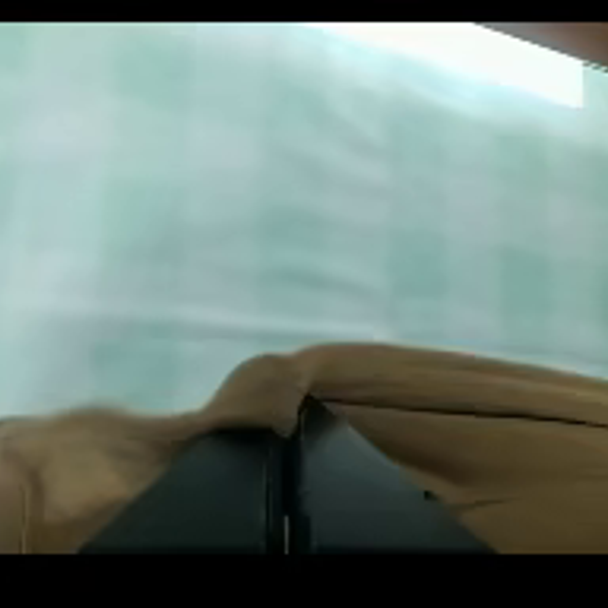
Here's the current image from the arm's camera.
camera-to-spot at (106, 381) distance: 34.2 cm
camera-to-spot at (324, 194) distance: 40.7 cm
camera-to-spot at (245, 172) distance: 38.9 cm
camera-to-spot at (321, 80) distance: 41.7 cm
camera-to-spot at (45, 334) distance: 33.6 cm
